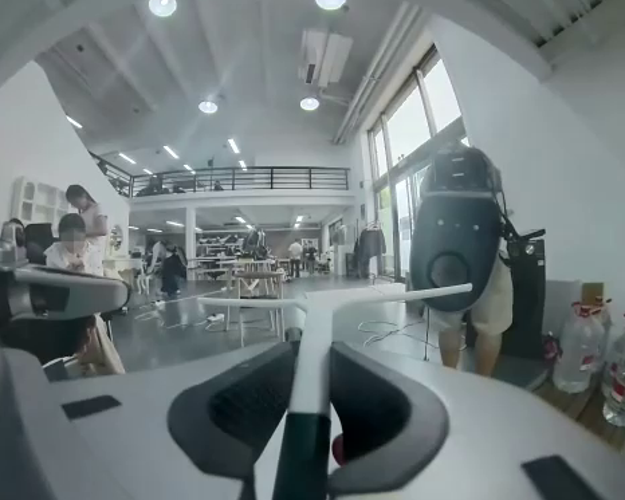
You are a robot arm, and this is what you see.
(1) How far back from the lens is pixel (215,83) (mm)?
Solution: 4063 mm
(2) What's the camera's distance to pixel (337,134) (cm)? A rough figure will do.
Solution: 540 cm
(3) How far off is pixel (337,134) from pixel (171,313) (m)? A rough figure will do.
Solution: 5.80 m
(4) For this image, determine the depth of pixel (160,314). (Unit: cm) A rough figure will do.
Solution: 245 cm
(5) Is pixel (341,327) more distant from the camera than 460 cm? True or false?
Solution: false
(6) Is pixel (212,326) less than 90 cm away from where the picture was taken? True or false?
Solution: false
